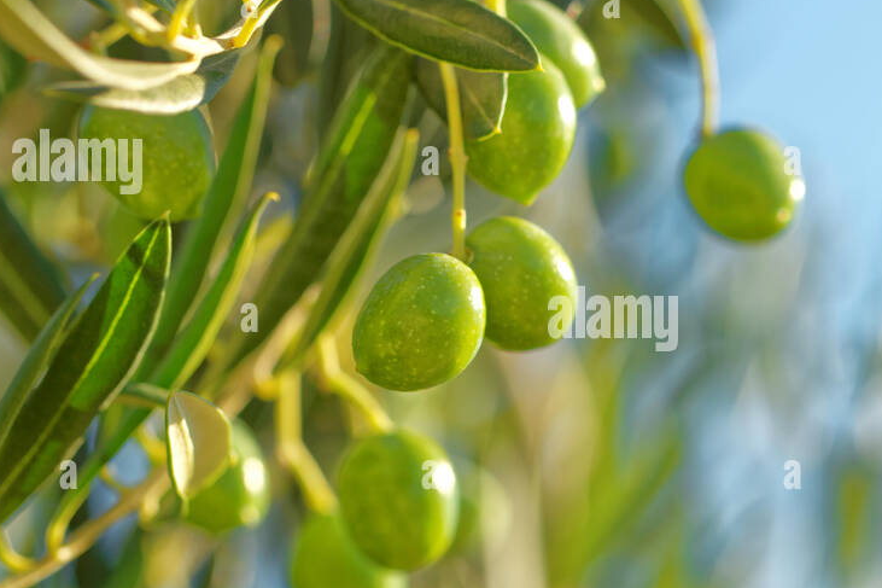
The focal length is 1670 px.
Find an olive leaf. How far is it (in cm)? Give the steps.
Location: (175, 353)
Endpoints: (53, 523), (276, 196)
Apparent size = √((276 - 53)² + (523 - 196)²) = 396 px
Actual size ≈ 5.3 cm
Distance from the camera = focal length × actual size / apparent size = 1670 × 5.3 / 396 = 22.4 cm
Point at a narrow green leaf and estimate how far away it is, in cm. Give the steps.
Location: (332, 191)
Endpoints: (222, 371), (402, 53)
Apparent size = √((402 - 222)² + (371 - 53)²) = 365 px
Actual size ≈ 5.0 cm
Distance from the camera = focal length × actual size / apparent size = 1670 × 5.0 / 365 = 22.9 cm
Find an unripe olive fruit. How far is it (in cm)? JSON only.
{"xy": [344, 587], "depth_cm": 27.6}
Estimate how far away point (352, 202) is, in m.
0.230
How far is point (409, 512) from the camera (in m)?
0.245
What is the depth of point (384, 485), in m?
0.246
